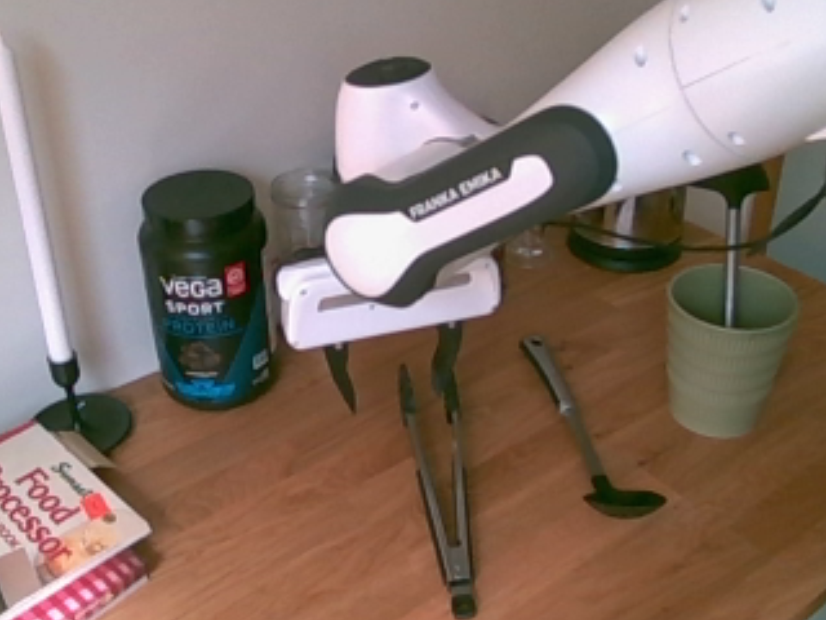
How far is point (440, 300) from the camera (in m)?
0.933
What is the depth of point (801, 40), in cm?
50.0
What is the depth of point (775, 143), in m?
0.551
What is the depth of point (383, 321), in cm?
92.9
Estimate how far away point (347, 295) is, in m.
0.906
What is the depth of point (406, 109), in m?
0.784
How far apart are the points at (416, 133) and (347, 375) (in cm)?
27.4
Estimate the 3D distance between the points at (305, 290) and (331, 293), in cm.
2.4
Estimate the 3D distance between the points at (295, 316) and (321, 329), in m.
0.029
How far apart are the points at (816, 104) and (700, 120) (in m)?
0.060
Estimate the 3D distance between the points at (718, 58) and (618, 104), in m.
0.068
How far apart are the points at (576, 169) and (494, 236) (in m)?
0.079
